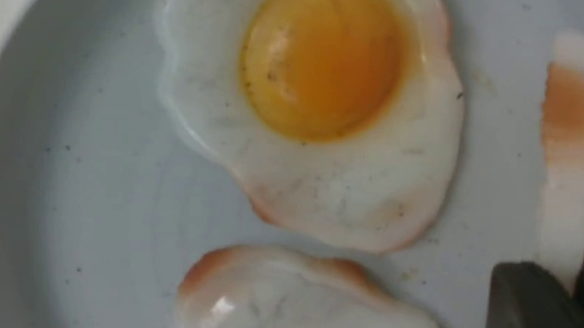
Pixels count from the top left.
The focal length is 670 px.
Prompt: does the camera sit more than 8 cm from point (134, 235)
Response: yes

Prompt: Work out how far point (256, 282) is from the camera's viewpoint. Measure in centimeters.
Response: That's 17.3 cm.

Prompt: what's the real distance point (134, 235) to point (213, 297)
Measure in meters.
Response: About 0.026 m, straight-line.

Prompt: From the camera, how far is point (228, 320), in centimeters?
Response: 17.4 cm or so.

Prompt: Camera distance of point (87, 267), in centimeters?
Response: It's roughly 17.1 cm from the lens.

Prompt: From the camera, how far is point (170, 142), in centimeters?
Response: Approximately 16.6 cm.

